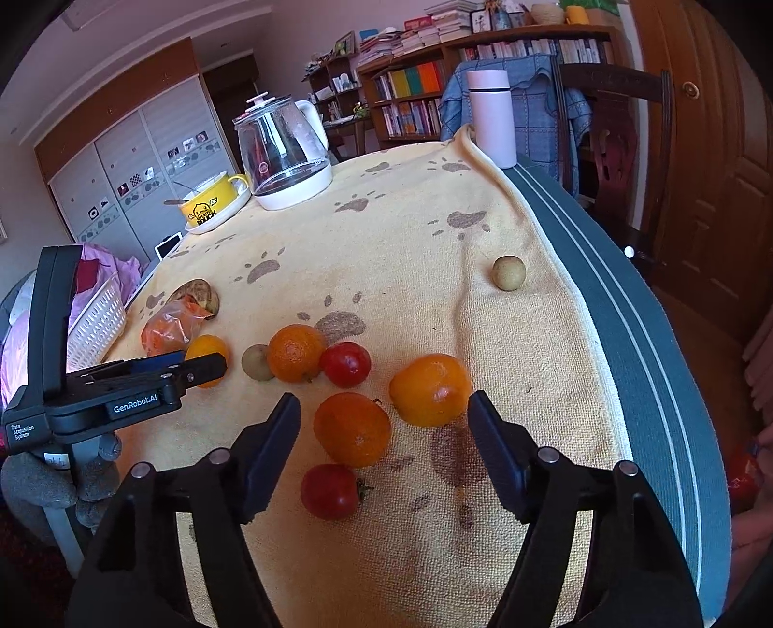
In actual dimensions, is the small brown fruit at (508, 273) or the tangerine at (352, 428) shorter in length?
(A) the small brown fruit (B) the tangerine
(A)
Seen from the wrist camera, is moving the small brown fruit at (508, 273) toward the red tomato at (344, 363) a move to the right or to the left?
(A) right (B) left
(B)
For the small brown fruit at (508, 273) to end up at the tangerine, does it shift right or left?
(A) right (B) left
(B)
